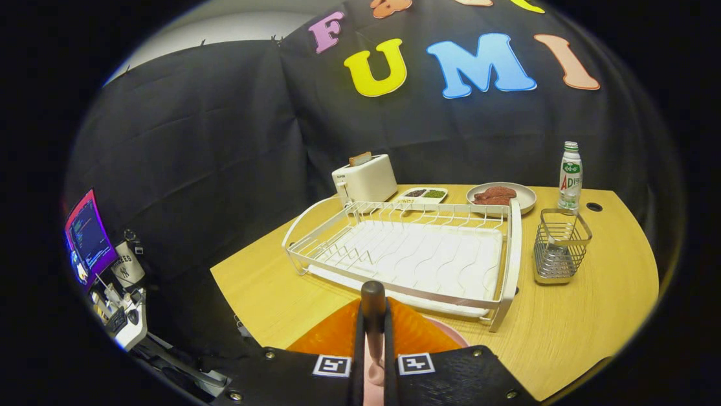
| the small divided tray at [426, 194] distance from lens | 0.68 m |
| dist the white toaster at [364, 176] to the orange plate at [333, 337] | 0.58 m |
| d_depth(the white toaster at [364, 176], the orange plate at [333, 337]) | 0.56 m |
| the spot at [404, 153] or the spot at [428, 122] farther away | The spot at [404, 153] |
